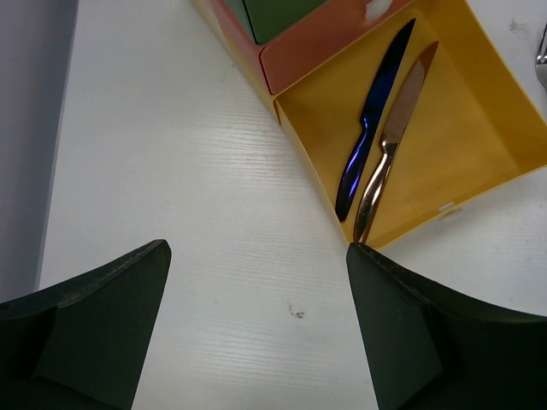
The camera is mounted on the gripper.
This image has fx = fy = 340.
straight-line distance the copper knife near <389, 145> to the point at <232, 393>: 28.8 centimetres
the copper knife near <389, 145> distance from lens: 32.8 centimetres
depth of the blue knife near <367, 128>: 33.1 centimetres
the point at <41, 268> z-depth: 36.8 centimetres
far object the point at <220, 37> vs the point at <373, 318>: the point at <220, 37>
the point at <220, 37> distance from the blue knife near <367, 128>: 17.7 centimetres
